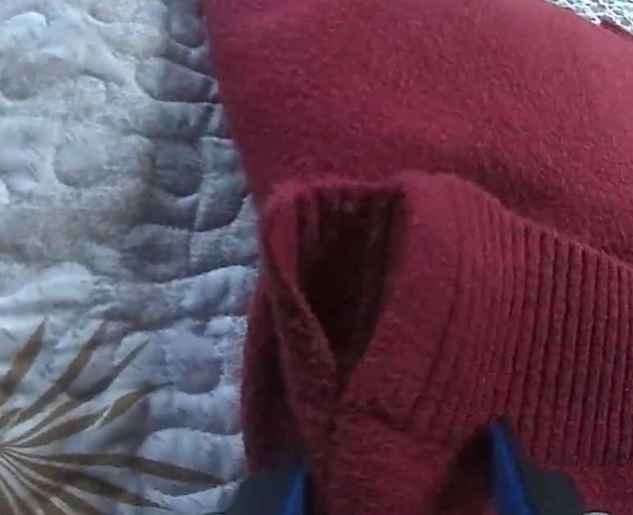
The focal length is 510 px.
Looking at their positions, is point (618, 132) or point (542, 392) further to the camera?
point (618, 132)

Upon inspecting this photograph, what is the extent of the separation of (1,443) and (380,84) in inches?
6.27

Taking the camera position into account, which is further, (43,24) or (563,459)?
(43,24)

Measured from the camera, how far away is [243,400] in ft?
0.425

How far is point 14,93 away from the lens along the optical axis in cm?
14.8

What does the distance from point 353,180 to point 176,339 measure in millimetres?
71

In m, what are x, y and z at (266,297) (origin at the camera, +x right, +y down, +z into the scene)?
(-0.013, 0.010, 0.130)

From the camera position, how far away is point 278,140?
0.151m

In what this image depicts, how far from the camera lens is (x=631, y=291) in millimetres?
139

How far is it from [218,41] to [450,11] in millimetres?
88

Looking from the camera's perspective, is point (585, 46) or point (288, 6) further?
point (585, 46)

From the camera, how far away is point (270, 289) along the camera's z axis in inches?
4.87

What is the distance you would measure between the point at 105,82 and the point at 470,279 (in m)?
0.141

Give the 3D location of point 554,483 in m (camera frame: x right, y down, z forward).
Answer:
(0.044, 0.043, 0.082)

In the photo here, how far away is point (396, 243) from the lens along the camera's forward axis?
0.124 metres

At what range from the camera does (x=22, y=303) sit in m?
0.135

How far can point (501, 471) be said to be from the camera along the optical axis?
0.306ft
